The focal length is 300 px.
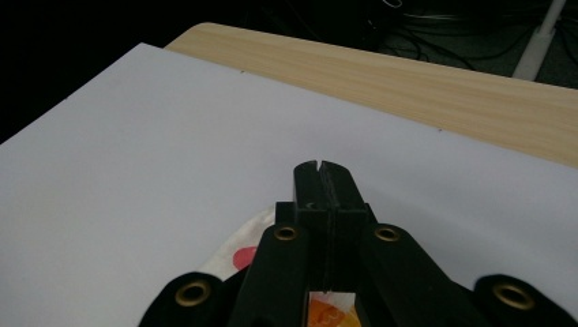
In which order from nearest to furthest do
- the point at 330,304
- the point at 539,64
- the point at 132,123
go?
the point at 330,304
the point at 132,123
the point at 539,64

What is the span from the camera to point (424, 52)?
126.6 centimetres

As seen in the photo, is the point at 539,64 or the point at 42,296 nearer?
the point at 42,296

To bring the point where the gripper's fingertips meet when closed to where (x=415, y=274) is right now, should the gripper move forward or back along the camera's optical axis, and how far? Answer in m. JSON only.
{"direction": "back", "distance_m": 0.055}

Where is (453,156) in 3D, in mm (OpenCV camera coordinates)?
(108, -5, 193)

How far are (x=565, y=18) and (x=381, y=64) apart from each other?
4.577ft

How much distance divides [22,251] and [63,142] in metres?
0.125

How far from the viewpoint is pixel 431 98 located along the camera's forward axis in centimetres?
25.7

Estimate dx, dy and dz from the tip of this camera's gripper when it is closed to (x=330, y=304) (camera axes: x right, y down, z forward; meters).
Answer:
(0.010, 0.056, 0.019)

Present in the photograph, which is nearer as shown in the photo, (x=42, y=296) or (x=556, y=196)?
(x=556, y=196)

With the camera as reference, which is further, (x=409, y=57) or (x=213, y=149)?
(x=409, y=57)

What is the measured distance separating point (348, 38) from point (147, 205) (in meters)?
1.205

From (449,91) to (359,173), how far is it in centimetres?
12.8

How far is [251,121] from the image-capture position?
26.0 centimetres

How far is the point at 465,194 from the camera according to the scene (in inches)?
6.92

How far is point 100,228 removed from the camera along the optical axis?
227 mm

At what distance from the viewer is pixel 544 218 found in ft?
0.516

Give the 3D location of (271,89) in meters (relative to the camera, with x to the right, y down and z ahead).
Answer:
(-0.016, -0.070, 0.281)

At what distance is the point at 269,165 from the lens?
0.737 feet

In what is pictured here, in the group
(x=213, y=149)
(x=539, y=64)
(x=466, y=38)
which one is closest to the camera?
(x=213, y=149)

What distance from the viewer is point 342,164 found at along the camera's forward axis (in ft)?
0.689

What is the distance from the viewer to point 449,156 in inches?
7.63

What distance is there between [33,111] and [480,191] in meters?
0.548

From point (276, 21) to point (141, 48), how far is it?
97.9 cm

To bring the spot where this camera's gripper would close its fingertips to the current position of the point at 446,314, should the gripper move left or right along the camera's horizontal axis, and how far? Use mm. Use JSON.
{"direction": "right", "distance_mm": 17}

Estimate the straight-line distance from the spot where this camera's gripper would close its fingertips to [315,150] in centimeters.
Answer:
11.3

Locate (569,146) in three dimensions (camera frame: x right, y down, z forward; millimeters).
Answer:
(193, -12, 202)
